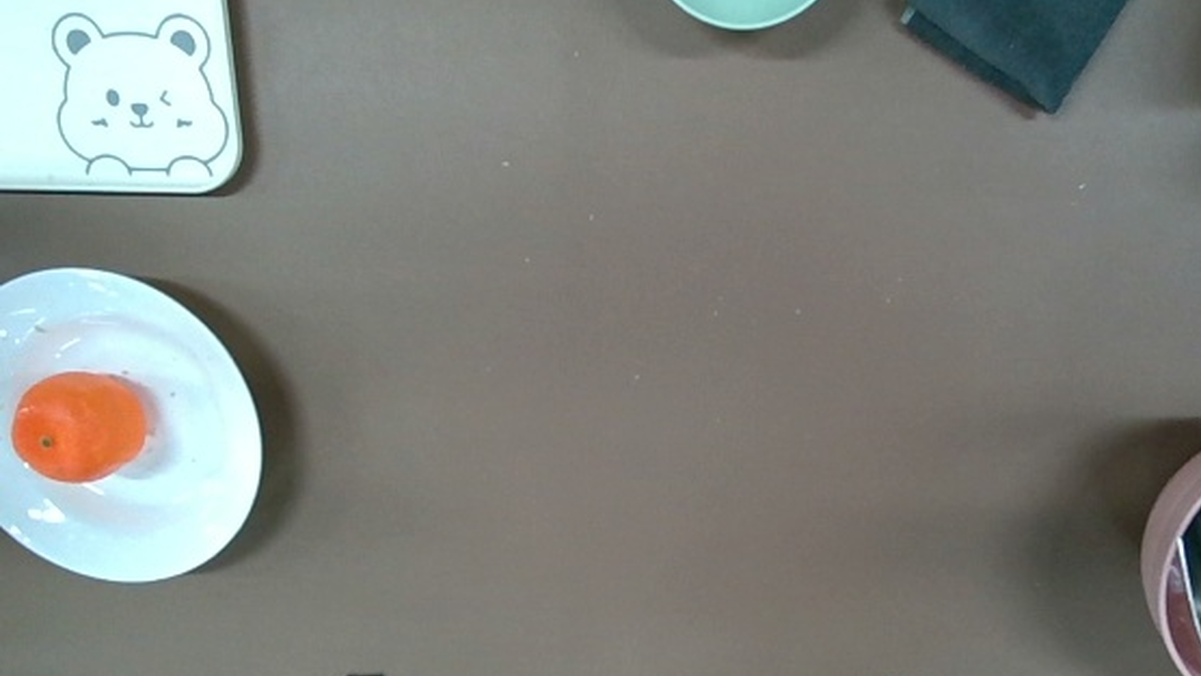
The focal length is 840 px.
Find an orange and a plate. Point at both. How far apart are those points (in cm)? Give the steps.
Orange: pixel (78, 426), depth ≈ 54.4 cm
Plate: pixel (152, 521), depth ≈ 60.7 cm
Offset in the image plane ≈ 7.2 cm
Depth offset = 60.7 - 54.4 = 6.3 cm
Total distance = sqrt(offset in the image plane^2 + depth offset^2) = sqrt(7.2^2 + 6.3^2) = 9.6 cm
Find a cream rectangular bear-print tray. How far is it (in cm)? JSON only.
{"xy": [117, 63], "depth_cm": 54.2}
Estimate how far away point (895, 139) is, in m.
0.530
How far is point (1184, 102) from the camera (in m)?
0.515
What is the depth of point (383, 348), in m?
0.581
